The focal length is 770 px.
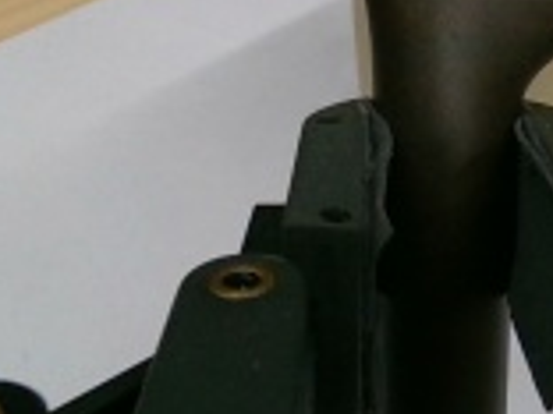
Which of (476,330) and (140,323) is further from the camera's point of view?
(140,323)

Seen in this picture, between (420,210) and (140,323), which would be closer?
(420,210)

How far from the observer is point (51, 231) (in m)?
0.252

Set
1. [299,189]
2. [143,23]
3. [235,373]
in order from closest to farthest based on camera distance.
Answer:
[235,373] < [299,189] < [143,23]

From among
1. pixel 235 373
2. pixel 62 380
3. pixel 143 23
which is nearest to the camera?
pixel 235 373

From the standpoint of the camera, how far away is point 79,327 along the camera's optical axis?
0.229 meters

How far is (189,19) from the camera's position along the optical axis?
31.2 cm

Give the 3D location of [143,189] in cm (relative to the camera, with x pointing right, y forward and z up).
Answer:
(-4.2, 26.0, 0.6)

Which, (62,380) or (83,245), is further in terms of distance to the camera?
(83,245)

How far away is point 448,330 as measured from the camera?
10.0 cm

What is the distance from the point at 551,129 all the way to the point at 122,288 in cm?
16.4

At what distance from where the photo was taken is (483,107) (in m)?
0.095

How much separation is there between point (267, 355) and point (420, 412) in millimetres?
45

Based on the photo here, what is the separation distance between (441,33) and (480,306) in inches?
1.41

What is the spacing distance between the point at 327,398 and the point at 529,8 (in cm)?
5.3

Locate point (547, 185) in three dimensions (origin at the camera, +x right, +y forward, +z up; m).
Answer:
(0.031, 0.083, 0.002)

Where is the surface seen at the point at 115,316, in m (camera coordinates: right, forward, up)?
(-0.044, 0.230, -0.031)

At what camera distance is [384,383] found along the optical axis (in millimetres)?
104

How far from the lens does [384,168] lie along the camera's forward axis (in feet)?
0.302

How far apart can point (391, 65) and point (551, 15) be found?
0.021 meters

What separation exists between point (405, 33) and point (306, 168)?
2.3cm

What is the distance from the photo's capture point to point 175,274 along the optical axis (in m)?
0.237

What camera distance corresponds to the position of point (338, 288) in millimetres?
78
